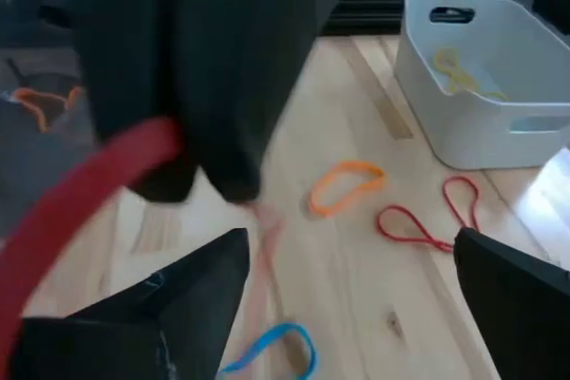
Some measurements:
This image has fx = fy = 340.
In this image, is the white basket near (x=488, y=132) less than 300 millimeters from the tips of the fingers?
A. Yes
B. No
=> A. Yes
